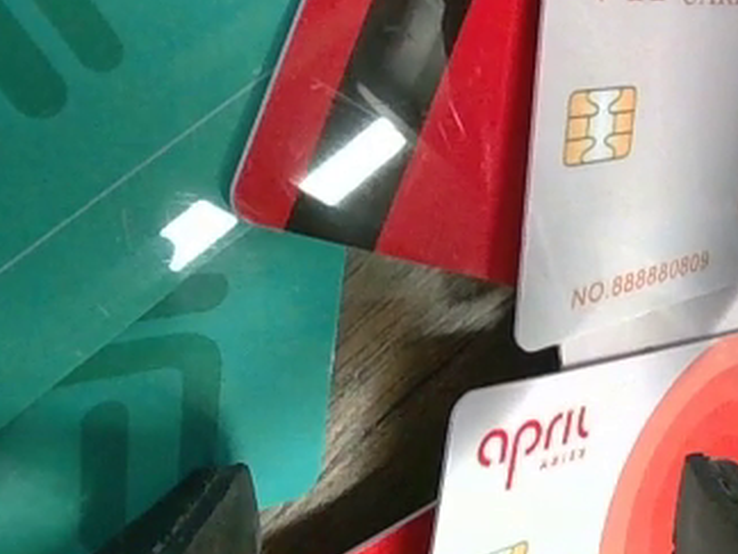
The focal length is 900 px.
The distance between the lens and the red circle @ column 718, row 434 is 13.9 cm.
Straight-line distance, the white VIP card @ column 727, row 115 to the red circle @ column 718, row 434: 5.3 cm.
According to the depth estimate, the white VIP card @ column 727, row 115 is 11.4 cm from the camera.
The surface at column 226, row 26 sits 7.8 cm from the camera.
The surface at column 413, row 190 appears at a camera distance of 9.4 cm.
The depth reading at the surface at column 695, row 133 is 11.2 cm.
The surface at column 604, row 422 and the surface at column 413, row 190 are 4.7 cm apart.
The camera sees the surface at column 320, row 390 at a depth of 10.1 cm.
